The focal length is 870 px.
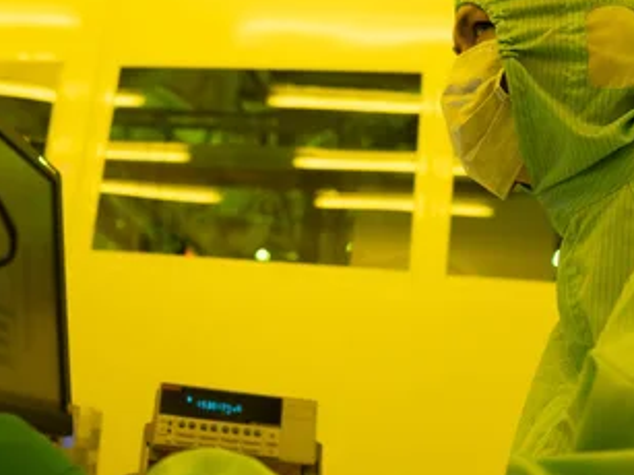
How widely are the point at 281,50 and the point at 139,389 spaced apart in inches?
43.9

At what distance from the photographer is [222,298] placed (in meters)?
2.48

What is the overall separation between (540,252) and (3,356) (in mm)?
1689

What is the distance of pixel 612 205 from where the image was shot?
2.96 feet

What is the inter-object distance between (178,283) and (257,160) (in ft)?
1.47

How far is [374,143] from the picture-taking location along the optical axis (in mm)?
2580

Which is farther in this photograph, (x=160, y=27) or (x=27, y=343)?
(x=160, y=27)

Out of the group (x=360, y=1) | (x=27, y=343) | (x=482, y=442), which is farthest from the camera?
(x=360, y=1)

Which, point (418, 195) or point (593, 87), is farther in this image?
point (418, 195)

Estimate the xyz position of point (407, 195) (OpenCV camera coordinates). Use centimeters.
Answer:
(26, -12, 252)

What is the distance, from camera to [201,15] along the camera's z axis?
9.13ft

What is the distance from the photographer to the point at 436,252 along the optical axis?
243 cm

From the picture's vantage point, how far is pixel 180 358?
2443mm

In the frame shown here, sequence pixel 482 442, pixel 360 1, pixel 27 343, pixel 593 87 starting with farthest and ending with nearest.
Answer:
pixel 360 1 > pixel 482 442 > pixel 27 343 > pixel 593 87

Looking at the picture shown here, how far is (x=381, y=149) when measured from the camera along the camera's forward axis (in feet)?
8.44

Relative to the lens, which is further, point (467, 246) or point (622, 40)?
point (467, 246)

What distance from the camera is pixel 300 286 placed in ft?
8.05

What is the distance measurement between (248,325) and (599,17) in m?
1.64

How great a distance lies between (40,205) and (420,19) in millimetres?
1651

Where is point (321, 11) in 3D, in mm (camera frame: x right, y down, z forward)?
(10, -702, 2723)

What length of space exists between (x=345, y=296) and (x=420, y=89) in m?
0.67

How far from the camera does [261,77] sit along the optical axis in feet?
8.85

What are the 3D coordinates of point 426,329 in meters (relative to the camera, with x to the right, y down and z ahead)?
(0.30, 0.25, 2.38)
